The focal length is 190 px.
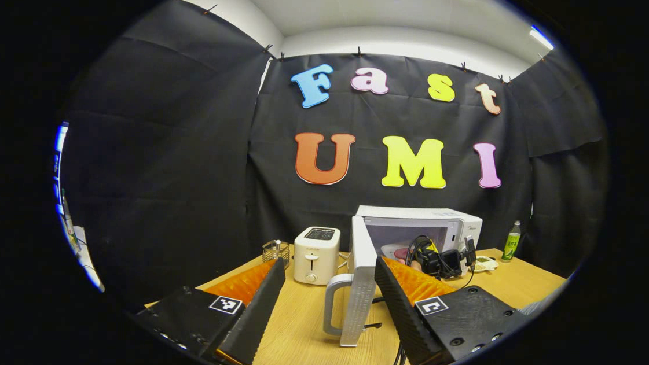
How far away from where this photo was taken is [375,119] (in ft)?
3.03

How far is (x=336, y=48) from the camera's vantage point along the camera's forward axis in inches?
42.32

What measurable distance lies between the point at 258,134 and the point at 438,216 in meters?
1.00

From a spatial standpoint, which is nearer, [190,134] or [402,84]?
[190,134]

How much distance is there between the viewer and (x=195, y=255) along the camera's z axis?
0.66 metres

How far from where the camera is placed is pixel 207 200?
2.477 ft

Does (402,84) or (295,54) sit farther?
(295,54)

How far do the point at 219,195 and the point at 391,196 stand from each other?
855 millimetres

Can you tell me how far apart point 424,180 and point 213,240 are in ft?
3.68

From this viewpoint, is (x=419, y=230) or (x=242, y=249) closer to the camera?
(x=419, y=230)

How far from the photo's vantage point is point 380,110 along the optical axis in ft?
3.02

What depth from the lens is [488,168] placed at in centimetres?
72.4

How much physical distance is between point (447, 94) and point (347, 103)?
2.139ft

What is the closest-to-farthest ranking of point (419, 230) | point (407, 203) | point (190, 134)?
point (419, 230), point (190, 134), point (407, 203)

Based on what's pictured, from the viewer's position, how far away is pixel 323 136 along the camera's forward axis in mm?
959

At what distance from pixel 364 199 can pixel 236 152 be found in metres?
0.72

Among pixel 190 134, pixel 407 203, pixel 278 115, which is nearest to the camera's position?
pixel 190 134

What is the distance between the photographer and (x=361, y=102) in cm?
93.8

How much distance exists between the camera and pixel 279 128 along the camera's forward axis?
3.262ft

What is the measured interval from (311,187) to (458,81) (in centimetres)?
125.9

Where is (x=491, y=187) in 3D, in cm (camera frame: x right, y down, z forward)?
(91.2, 3.4, 70.9)

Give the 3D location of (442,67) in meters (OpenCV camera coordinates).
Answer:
(0.799, -0.910, 0.843)

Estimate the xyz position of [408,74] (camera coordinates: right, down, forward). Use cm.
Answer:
(51.8, -78.3, 89.3)
